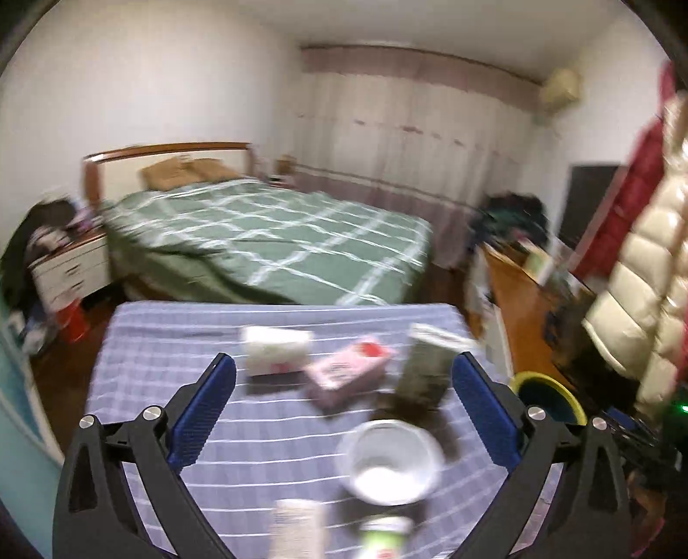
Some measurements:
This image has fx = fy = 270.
Q: Find the distance between the green checked cover at pixel (273, 240) and the blue striped cloth at pixel (177, 345).
A: ~96.2 centimeters
Q: Depth estimate for the tall dark carton at pixel (425, 370), please.
A: ~29.6 centimeters
Q: Camera-to-pink box at pixel (330, 376) range?
A: ~31.2 centimeters
